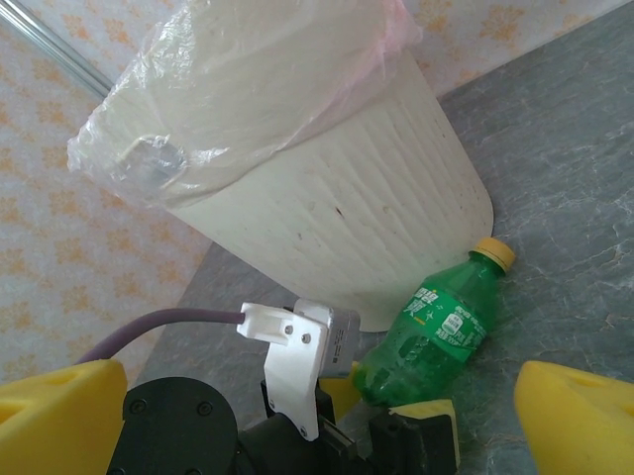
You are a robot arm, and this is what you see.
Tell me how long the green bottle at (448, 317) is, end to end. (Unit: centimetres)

Maybe 15.5 cm.

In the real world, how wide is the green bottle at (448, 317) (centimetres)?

Maybe 5.6 cm.

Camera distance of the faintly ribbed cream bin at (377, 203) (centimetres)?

Maybe 27.4 cm.

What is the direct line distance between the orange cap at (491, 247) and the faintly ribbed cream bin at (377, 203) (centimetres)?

The distance is about 10.3 cm.

